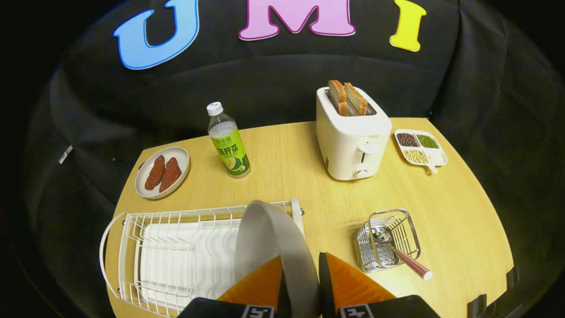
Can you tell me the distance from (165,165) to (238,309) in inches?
22.60

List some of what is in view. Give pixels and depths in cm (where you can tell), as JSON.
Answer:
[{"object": "grey plate", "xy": [271, 234]}, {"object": "wooden table", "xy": [291, 178], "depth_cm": 45.5}, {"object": "small metal wire basket", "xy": [388, 247]}, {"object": "green-labelled bottle", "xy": [228, 142], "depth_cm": 38.5}, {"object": "white wire dish rack", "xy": [172, 255]}]

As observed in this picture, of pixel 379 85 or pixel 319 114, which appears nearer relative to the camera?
pixel 319 114

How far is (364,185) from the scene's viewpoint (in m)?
0.415

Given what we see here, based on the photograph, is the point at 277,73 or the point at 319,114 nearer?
the point at 319,114

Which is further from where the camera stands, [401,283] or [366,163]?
[366,163]

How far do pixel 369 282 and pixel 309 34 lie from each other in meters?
0.621

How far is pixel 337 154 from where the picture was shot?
0.375m

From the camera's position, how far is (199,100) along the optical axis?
55.0cm

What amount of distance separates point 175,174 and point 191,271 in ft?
0.966

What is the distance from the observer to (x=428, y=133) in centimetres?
52.7

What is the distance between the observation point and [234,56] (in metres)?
0.469

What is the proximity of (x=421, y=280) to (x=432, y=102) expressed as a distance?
0.935m

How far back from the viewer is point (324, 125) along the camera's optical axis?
41.2 centimetres

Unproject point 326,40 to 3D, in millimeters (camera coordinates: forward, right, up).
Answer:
(469, 112, 417)

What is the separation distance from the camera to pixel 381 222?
0.289m

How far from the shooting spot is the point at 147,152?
0.621m

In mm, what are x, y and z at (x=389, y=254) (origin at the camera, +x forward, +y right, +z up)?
(267, 188, -194)
